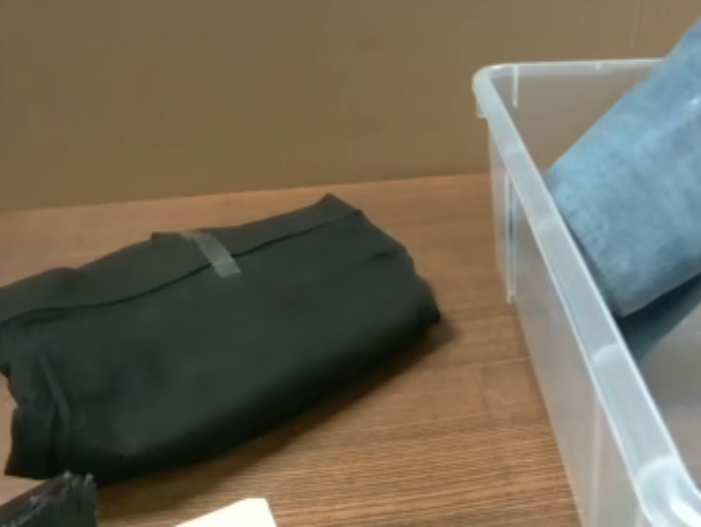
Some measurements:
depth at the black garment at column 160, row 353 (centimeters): 34.3
